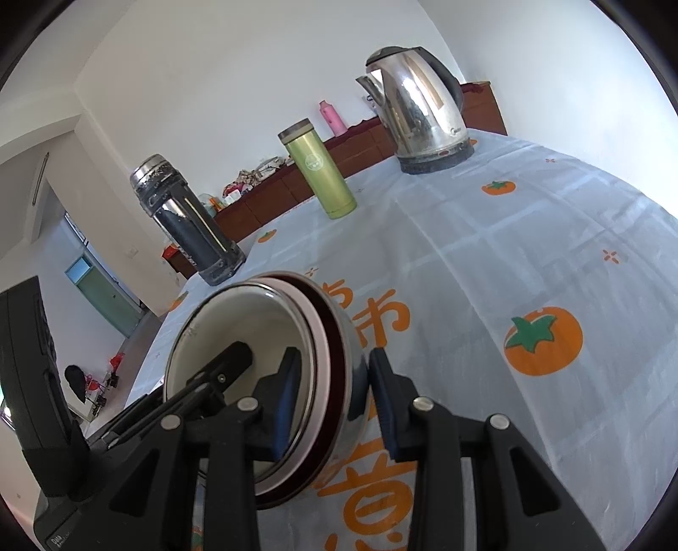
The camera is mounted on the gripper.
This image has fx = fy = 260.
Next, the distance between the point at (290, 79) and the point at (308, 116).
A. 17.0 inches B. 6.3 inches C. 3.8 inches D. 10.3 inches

A

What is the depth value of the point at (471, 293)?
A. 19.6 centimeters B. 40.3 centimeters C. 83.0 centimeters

A

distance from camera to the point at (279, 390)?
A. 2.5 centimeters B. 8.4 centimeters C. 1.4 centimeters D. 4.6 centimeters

B

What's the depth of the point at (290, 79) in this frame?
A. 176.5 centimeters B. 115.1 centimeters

A

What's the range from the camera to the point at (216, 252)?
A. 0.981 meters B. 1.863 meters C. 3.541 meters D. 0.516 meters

D

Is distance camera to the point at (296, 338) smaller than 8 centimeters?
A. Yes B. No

B

